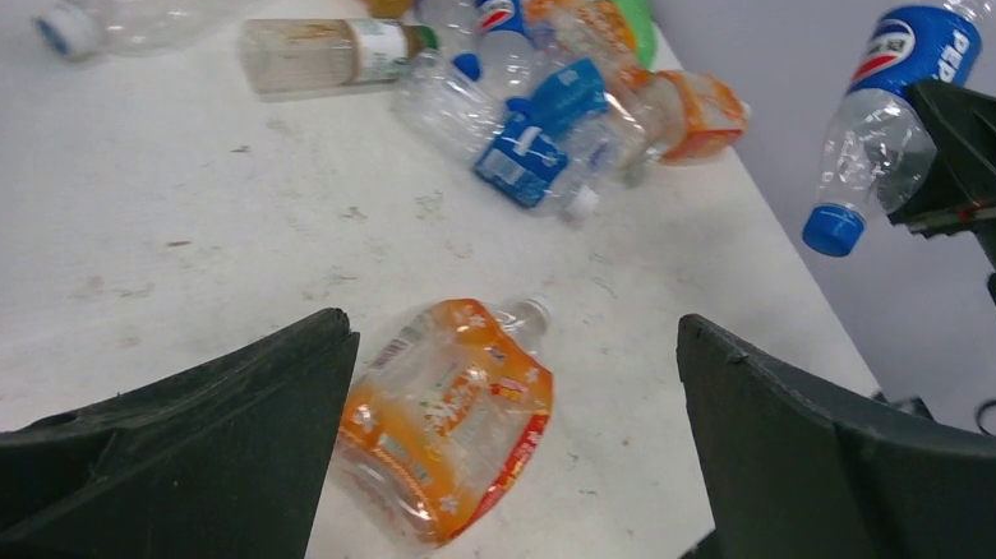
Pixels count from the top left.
Give the along-axis distance from the fingertip plane to the blue cap @ x=837, y=223. In cm, please. Answer in a sentence. The gripper's remaining advance to be level with the blue cap @ x=837, y=223 is 13.6 cm.
gripper has to go right for the blue cap @ x=837, y=223? Yep
Need the left-right offset of the Pepsi bottle @ x=926, y=36 wrt the fingertips. In cm, please. Answer in a sentence. The lateral offset of the Pepsi bottle @ x=926, y=36 from the gripper fingertips is 24.2 cm to the right.
